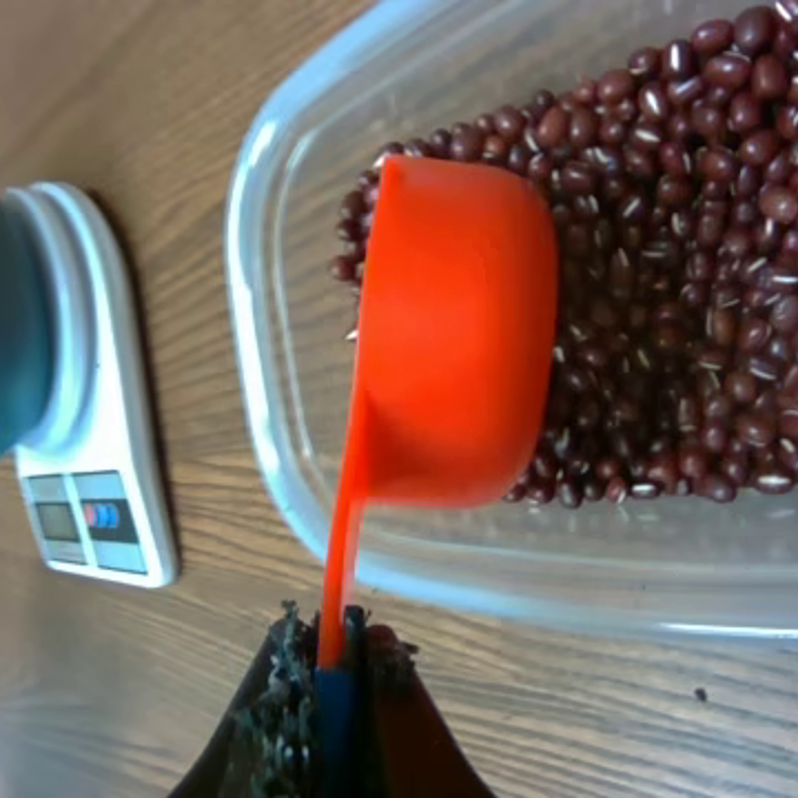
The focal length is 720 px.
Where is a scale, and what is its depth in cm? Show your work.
Location: (85, 457)
Edge pixels: (42, 182), (107, 580)
Size in the image = √((107 − 42)² + (580 − 182)²) = 403 px
Physical size ≈ 21.4 cm
Depth = focal length × physical size / size in the image = 720 × 21.4 / 403 = 38.2 cm
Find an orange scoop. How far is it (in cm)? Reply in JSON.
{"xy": [459, 267], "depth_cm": 11.3}
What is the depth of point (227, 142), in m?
0.301
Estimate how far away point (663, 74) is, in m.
0.140
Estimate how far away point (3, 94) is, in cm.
47.8
